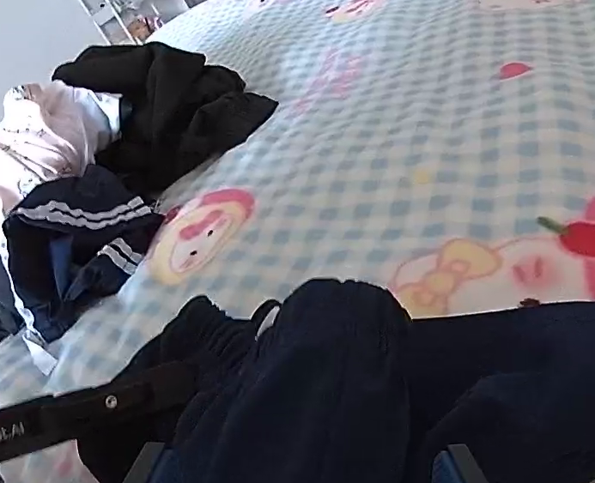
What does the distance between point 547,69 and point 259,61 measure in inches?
19.59

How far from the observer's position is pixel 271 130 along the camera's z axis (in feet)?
1.922

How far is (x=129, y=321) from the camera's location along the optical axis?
0.390 m

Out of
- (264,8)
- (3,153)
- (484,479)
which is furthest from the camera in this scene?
(264,8)

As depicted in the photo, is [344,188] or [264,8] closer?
[344,188]

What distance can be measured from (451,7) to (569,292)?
55.1 cm

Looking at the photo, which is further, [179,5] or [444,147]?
[179,5]

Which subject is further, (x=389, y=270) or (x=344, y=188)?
(x=344, y=188)

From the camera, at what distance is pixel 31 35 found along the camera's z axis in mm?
2222

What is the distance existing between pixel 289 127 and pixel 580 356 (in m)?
0.459

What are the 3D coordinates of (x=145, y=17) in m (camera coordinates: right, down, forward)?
(-0.830, -1.267, 2.668)

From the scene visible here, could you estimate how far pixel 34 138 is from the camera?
51.6cm

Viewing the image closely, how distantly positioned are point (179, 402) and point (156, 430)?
0.68 inches

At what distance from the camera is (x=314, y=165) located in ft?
1.516

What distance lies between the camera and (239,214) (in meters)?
0.445

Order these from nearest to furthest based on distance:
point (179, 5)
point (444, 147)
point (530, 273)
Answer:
1. point (530, 273)
2. point (444, 147)
3. point (179, 5)

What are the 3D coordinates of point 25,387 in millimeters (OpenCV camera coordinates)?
(-219, 110, 370)

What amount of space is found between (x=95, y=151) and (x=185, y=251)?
230 mm

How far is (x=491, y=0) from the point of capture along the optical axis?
0.620 m

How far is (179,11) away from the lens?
294.2 centimetres

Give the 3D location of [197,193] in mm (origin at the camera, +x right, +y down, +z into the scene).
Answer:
(-103, -51, 535)

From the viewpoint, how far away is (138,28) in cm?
262.8

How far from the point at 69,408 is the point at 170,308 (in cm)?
20.2
